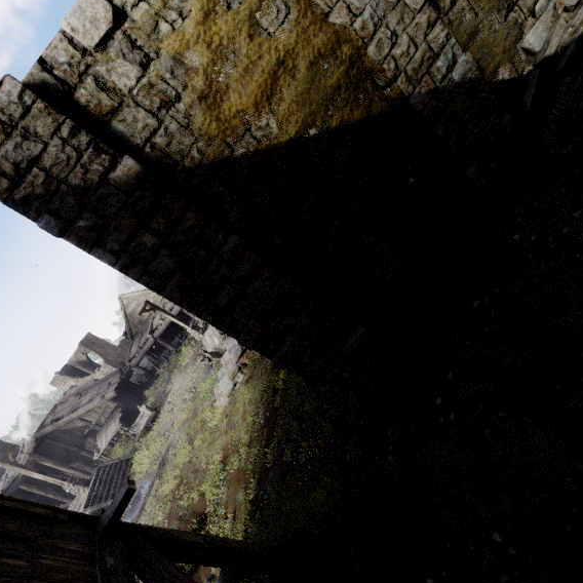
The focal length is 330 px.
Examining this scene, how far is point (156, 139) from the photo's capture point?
465 centimetres

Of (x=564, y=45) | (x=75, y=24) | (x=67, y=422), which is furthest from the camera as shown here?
(x=67, y=422)

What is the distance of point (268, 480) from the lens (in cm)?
916

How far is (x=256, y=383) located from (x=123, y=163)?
400 inches

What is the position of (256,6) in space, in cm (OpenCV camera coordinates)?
(-48, -392, 468)

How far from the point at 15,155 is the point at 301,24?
4.17m

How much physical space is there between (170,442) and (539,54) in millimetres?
19786

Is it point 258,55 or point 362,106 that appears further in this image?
point 362,106

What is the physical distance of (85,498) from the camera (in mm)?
18093

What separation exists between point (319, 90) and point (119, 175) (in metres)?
3.18

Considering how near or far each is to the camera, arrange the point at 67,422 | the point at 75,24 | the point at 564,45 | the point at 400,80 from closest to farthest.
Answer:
the point at 75,24 → the point at 400,80 → the point at 564,45 → the point at 67,422

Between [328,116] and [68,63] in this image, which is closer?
[68,63]

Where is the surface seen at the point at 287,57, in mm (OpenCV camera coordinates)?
(-42, -3397, 4919)

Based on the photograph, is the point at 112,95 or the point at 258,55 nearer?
the point at 112,95

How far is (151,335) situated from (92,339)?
26378 mm

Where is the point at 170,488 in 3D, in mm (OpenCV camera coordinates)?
(-4991, 8219, 13576)

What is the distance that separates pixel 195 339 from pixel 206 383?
1016 centimetres

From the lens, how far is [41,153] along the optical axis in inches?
161

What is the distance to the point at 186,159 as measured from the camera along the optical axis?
4.80 meters

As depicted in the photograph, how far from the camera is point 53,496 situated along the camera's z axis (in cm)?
2535

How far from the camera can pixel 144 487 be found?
16.6 meters

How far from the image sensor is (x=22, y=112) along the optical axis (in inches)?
156

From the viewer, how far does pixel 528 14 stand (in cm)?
612
